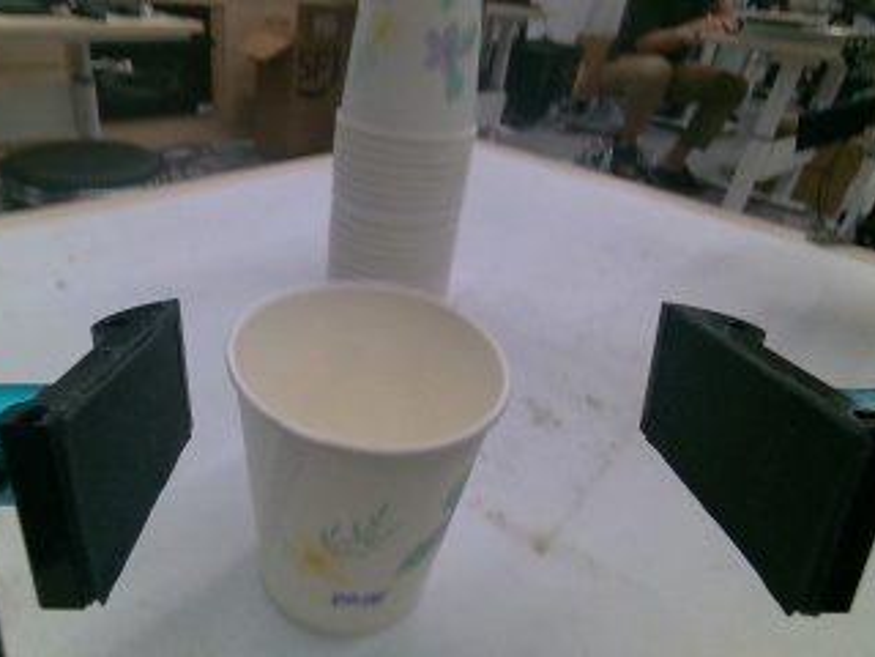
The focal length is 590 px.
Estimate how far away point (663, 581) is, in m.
0.192
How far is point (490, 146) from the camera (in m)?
0.744
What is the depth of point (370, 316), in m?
0.170
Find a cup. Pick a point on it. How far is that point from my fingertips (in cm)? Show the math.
Where the fingertips would meet: pixel (418, 361), depth ≈ 11.2 cm
Cup: pixel (370, 373), depth ≈ 17.0 cm
Forward = object depth − fingertip depth = 17.0 − 11.2 = 5.8 cm
Right of the fingertips ≈ -0.8 cm
Down from the fingertips ≈ 0.7 cm
Straight-line distance = √(forward² + right² + down²) = √(5.8² + (-0.8)² + 0.7²) = 5.9 cm
